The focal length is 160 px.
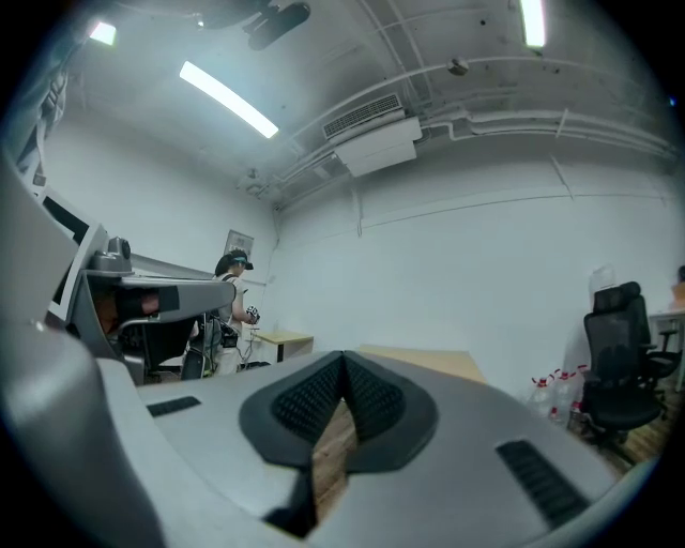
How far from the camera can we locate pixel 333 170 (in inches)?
85.39

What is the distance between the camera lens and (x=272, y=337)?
1585 millimetres

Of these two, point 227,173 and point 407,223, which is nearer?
point 407,223

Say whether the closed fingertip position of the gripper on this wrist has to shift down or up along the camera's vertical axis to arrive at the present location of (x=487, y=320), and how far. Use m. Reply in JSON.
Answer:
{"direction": "down", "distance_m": 0.305}

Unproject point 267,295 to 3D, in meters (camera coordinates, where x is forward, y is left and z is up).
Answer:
(2.445, 1.256, -0.338)

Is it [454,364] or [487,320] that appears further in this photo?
[487,320]

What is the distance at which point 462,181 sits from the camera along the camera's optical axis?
4.286ft

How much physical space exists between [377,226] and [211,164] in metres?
2.559

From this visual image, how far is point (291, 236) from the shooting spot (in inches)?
98.69

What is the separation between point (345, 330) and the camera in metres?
1.657

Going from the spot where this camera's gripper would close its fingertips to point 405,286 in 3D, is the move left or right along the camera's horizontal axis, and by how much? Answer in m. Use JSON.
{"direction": "right", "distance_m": 0.560}

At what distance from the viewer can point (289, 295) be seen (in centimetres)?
223.5

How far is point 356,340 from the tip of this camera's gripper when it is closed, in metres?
1.581

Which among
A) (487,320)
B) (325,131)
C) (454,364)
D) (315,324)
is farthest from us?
(315,324)

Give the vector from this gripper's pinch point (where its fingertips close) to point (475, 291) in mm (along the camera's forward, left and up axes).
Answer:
(993, -1068, -82)

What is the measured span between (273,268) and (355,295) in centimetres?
158.2

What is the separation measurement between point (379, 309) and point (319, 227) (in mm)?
1406

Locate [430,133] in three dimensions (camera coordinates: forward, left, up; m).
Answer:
(1.331, -0.957, 1.584)

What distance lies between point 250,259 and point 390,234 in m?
2.038

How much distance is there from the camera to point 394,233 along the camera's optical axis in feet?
5.245

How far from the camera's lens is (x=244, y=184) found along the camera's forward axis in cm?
210.3

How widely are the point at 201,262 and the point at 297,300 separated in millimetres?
1370

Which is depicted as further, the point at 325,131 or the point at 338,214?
the point at 338,214

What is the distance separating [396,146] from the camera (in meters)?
1.339

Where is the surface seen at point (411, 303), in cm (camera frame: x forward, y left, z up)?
(136.9, -59.3, -25.4)

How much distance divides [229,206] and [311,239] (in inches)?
54.15

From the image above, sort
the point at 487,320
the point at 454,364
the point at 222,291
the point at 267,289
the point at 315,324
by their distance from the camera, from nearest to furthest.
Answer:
the point at 222,291
the point at 454,364
the point at 487,320
the point at 315,324
the point at 267,289
